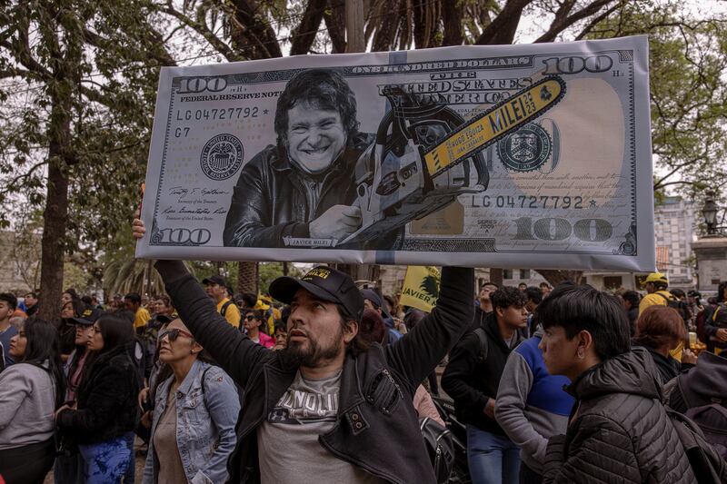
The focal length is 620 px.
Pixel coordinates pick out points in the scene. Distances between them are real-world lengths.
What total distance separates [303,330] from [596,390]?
43.6 inches

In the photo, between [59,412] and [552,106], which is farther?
[59,412]

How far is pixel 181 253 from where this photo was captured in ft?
9.48

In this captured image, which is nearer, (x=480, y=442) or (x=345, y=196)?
(x=345, y=196)

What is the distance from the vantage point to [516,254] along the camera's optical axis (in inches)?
96.7

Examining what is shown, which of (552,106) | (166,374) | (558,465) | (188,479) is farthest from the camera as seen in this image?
(166,374)

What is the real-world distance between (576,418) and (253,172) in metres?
1.72

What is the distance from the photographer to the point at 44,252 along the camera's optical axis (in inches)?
395

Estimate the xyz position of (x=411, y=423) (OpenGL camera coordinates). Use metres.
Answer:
(0.18, -0.69, -2.34)

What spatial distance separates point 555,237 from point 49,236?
9.46 meters

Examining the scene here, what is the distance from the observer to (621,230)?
238 centimetres

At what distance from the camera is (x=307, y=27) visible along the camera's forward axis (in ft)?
34.7

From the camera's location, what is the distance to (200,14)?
406 inches

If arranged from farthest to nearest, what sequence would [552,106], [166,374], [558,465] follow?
[166,374], [552,106], [558,465]

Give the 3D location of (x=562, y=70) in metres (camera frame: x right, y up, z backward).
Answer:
(0.80, 0.69, -2.48)

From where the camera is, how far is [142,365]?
600 centimetres

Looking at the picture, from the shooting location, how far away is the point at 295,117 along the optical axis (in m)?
2.82

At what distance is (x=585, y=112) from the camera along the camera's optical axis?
96.5 inches

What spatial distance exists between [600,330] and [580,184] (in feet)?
1.95

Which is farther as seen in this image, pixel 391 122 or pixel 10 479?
pixel 10 479

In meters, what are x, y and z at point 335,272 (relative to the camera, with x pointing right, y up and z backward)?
(-0.12, -0.13, -2.63)

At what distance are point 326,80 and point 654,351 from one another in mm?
2846

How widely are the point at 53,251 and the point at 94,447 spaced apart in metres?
6.41
